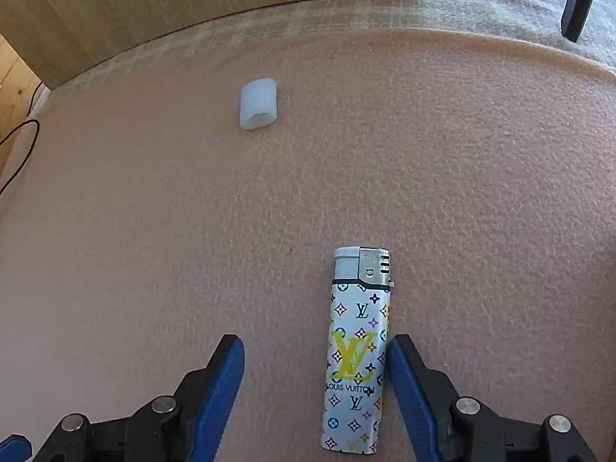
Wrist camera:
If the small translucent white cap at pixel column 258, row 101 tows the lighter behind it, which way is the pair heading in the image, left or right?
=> Left.
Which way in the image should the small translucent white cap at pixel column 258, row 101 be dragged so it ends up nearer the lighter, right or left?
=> Right.
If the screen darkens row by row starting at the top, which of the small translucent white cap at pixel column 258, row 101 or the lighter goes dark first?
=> The small translucent white cap.
